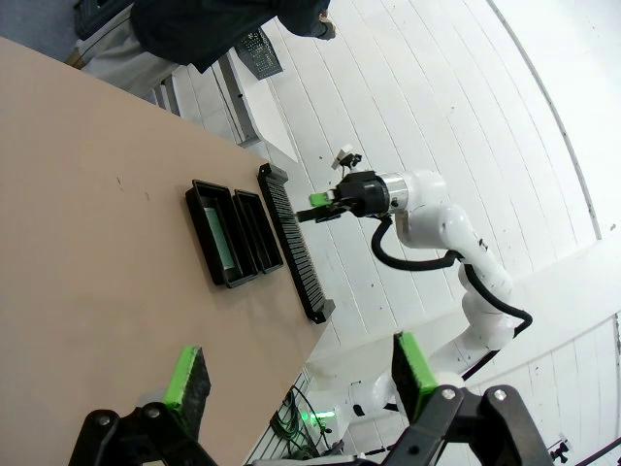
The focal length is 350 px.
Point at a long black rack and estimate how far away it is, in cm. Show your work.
Location: (296, 256)
Edges: (266, 164), (324, 322)
Span in the image = sqrt((324 - 266)**2 + (322 - 164)**2) = 168 px
Actual span ~ 47.6 cm
Distance = focal length * actual span / span in the image = 350 * 47.6 / 168 = 99.2 cm
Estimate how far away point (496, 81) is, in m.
1.91
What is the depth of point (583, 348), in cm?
172.8
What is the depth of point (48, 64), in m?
0.31
